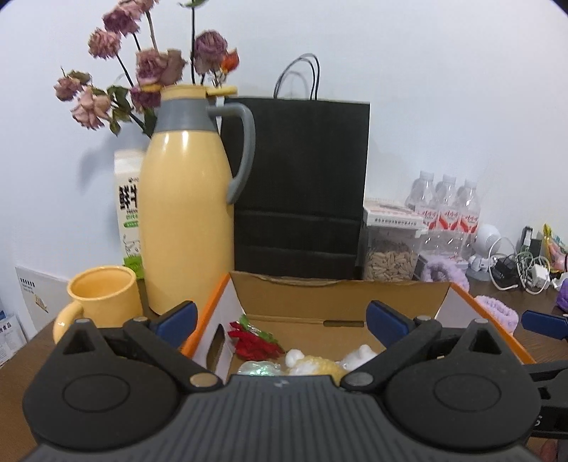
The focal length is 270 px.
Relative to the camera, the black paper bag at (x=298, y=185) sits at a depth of 433 mm.
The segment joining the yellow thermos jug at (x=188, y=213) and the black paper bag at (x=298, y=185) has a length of 200 mm.
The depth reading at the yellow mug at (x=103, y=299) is 232 mm.
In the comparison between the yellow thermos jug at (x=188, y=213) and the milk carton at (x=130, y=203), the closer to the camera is the yellow thermos jug.
